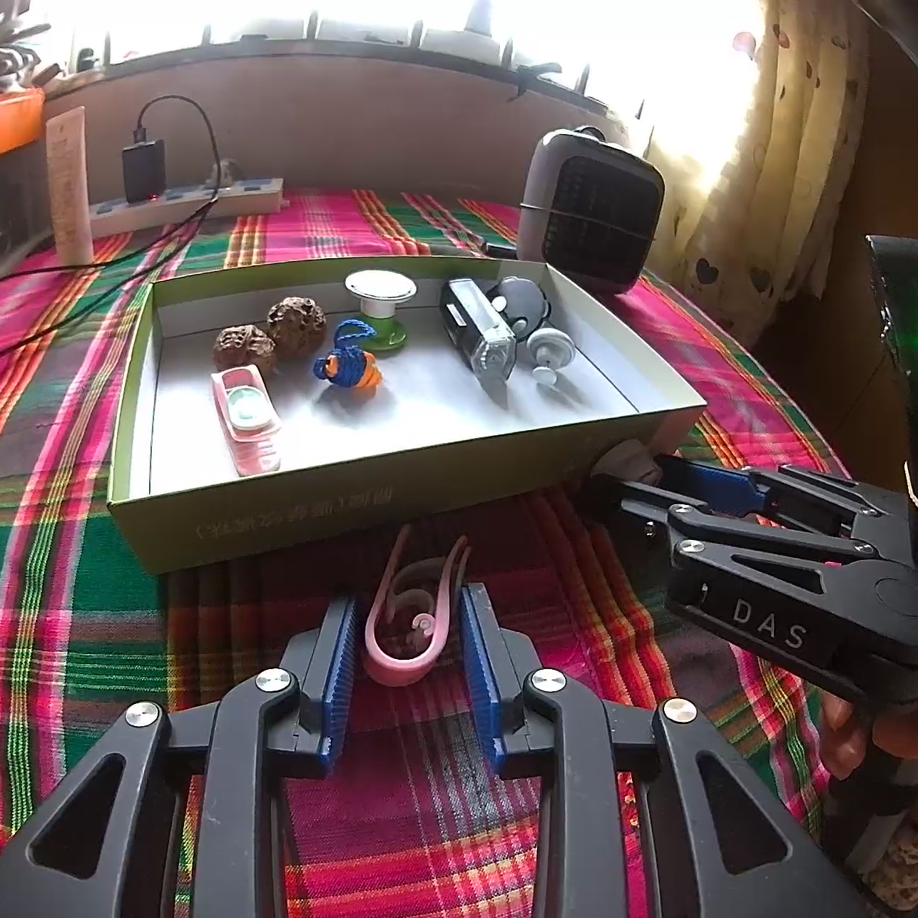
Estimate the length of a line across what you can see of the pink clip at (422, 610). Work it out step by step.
Real size ≈ 2.2 cm
Edge pixels: (374, 597), (450, 618)
Size in pixels = sqrt((450 - 374)^2 + (618 - 597)^2) = 79 px
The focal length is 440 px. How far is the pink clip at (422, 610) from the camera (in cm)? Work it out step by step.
Depth = focal length * real size / size in pixels = 440 * 2.2 / 79 = 12.3 cm
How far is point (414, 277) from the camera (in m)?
0.231
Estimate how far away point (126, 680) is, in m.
0.099
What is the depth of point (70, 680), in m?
0.094
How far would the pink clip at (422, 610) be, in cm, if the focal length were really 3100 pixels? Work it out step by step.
Depth = focal length * real size / size in pixels = 3100 * 2.2 / 79 = 86.3 cm
